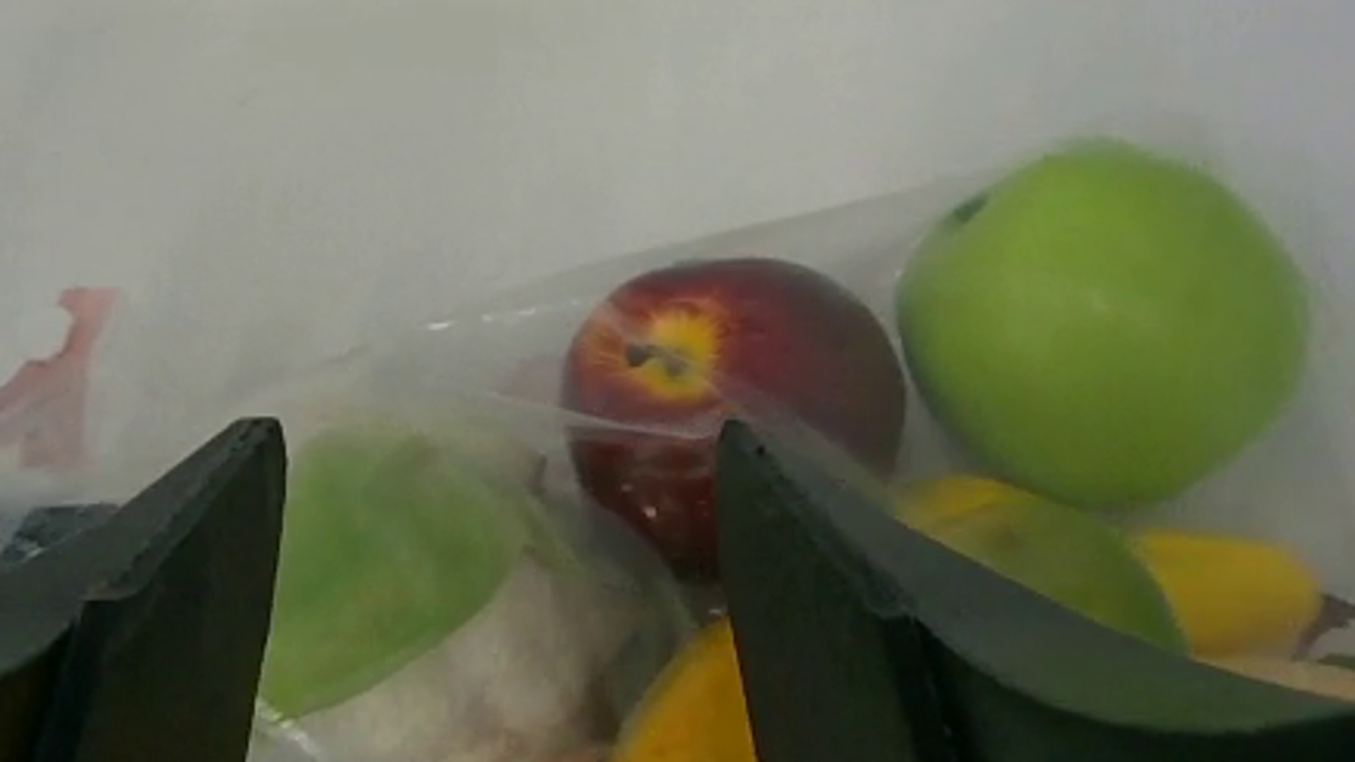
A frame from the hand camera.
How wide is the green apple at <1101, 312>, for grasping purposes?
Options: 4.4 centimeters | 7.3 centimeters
7.3 centimeters
